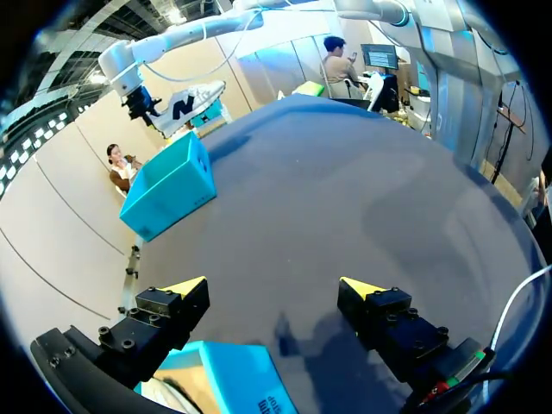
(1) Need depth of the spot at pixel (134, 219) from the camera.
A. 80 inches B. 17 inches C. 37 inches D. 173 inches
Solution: B
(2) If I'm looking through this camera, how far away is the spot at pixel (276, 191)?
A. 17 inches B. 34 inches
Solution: A
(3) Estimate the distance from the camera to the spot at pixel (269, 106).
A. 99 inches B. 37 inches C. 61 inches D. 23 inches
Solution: B
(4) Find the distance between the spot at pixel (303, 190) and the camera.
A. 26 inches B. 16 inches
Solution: B
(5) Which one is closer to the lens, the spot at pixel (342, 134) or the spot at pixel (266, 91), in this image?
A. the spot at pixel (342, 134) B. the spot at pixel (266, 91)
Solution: A
